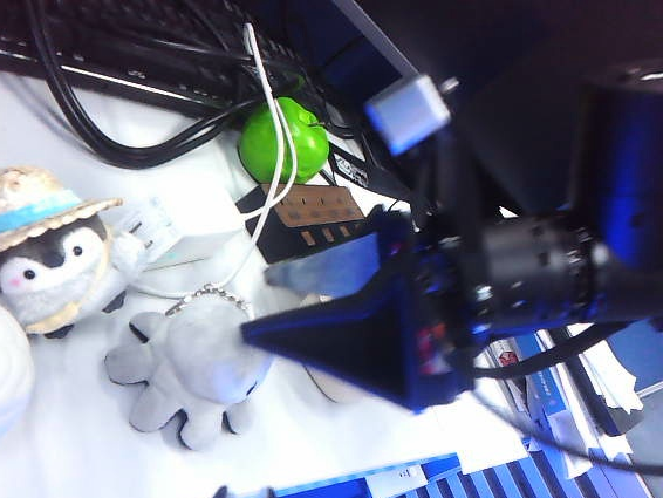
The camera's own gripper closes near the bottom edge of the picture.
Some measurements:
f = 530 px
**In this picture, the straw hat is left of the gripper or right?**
Left!

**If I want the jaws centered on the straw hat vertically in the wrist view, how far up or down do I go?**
About 0.8cm up.

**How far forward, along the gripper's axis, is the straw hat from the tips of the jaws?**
12.5cm.

